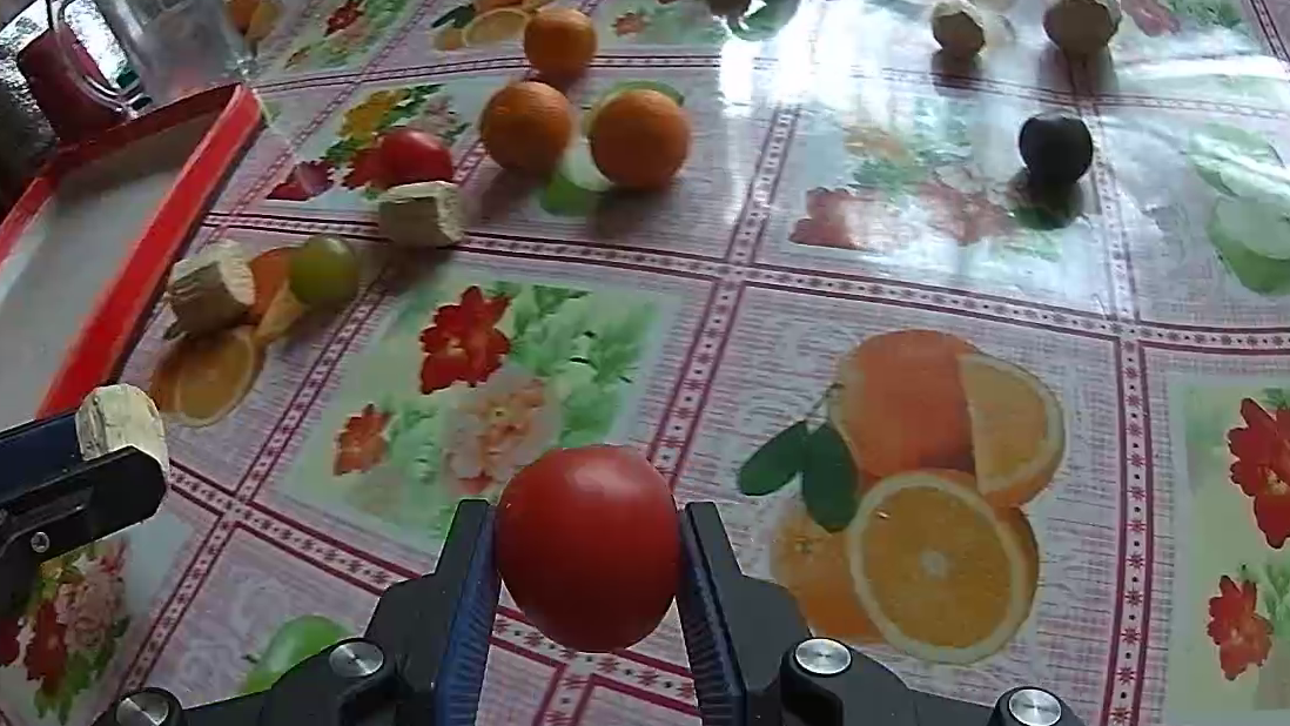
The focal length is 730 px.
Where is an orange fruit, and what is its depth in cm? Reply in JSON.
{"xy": [526, 122], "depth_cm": 26.0}
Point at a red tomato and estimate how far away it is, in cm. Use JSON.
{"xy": [585, 521], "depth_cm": 10.3}
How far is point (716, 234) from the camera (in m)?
0.23
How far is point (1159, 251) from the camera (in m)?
0.18
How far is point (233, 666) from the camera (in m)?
0.17
